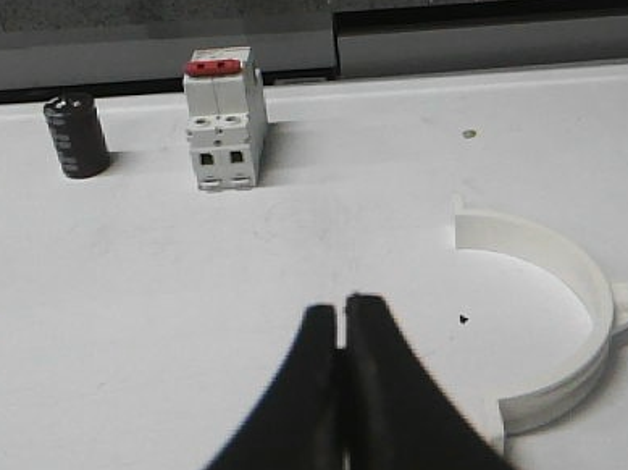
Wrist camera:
Question: Between the claim that the white breaker is further left than the black cylinder at 71,113 and the claim that the black cylinder at 71,113 is further left than the white breaker, which is mistaken, the first claim or the second claim?
Answer: the first claim

Question: To get the black cylinder at 71,113 more centred, should the arm rotate the camera a bit left?
Answer: yes

